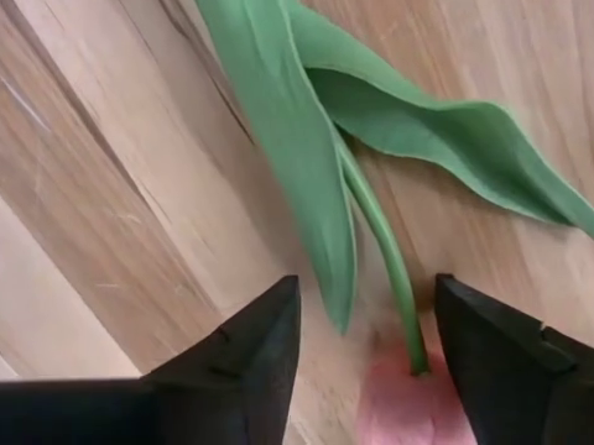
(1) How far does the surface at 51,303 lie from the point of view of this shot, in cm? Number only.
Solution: 11.8
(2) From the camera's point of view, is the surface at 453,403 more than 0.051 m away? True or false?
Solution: True
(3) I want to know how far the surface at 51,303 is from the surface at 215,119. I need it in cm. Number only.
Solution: 7.4
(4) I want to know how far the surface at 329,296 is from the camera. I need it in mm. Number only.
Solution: 98
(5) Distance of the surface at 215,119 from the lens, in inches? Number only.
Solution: 3.4
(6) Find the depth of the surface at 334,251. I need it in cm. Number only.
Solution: 9.2
